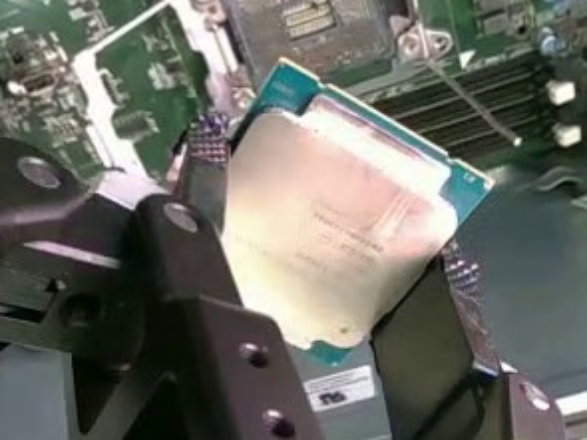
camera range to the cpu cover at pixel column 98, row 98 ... 28 cm
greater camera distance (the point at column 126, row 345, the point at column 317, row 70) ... the point at column 317, row 70
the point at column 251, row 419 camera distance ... 8 cm
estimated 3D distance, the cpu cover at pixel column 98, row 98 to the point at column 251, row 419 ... 22 cm
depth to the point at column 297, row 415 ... 8 cm
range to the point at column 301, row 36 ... 32 cm
